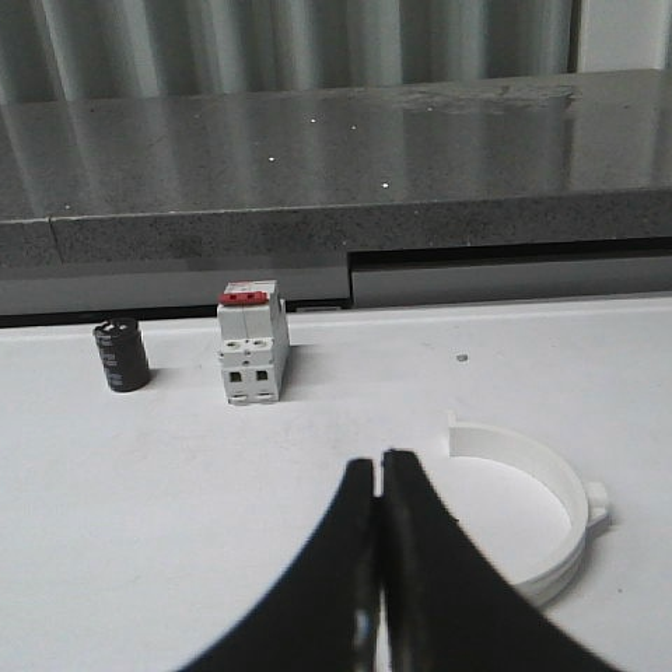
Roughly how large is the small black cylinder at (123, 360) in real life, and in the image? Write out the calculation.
Physical size ~ 5.1 cm
Edges: (113, 320), (131, 389)
Apparent size = sqrt((131 - 113)**2 + (389 - 320)**2) = 71 px
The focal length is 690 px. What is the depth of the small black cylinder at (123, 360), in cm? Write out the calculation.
Depth = focal length * physical size / apparent size = 690 * 5.1 / 71 = 49.6 cm
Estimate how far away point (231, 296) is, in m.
0.459
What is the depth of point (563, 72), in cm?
102.9
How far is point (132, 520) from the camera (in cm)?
37.9
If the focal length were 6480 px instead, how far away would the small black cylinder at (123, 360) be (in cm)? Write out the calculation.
Depth = focal length * physical size / apparent size = 6480 * 5.1 / 71 = 465.5 cm
